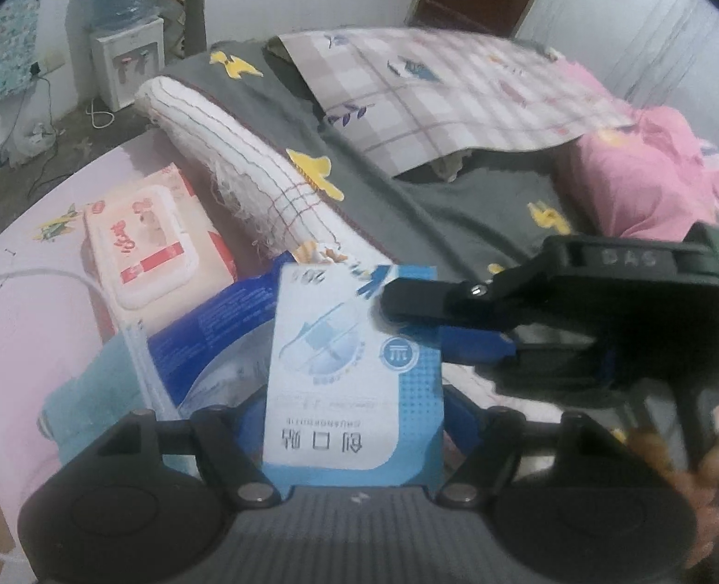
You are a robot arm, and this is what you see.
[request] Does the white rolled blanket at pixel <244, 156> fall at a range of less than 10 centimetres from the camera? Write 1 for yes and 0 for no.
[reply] 0
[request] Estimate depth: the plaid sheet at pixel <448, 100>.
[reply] 36.6 centimetres
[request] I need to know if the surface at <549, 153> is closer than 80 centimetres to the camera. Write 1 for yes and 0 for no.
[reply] 1
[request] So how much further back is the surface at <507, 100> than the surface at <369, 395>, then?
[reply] 31.8 centimetres
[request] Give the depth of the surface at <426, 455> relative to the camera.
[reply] 10.9 centimetres
